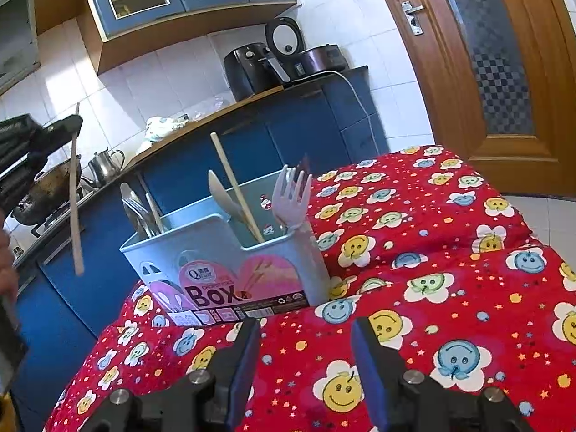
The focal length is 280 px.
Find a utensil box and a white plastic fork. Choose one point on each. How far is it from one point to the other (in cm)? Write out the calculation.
Utensil box: pixel (206, 269), depth ≈ 22.9 cm
White plastic fork: pixel (289, 203), depth ≈ 18.7 cm
Difference across the image ≈ 8.8 cm
Depth difference = 22.9 - 18.7 = 4.2 cm
Total distance = √(difference across the image² + depth difference²) = √(8.8² + 4.2²) = 9.8 cm
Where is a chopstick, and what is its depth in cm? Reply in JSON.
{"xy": [247, 211], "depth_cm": 23.7}
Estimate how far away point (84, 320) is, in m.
0.571
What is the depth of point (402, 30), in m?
0.940
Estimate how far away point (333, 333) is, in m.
0.202
